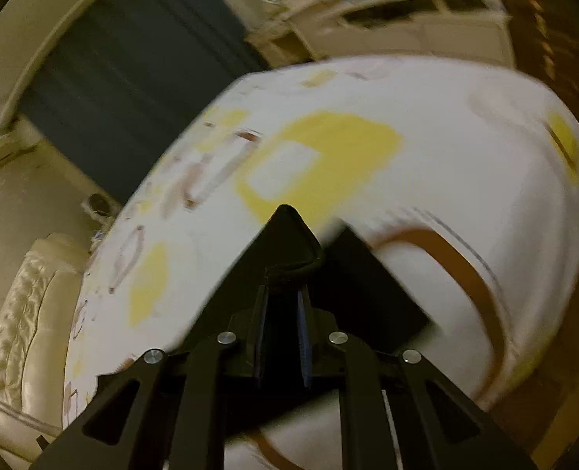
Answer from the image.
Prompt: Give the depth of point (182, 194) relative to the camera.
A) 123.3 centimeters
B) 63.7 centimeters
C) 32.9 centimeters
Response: B) 63.7 centimeters

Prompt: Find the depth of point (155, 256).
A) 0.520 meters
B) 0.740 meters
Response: A) 0.520 meters

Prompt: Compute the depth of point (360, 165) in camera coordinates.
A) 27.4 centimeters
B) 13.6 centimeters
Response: A) 27.4 centimeters

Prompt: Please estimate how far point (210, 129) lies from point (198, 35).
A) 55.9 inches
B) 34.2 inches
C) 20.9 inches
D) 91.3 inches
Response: D) 91.3 inches

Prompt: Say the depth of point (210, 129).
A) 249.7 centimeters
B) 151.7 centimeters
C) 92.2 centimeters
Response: C) 92.2 centimeters

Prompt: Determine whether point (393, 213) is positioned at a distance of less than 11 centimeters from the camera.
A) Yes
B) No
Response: B) No

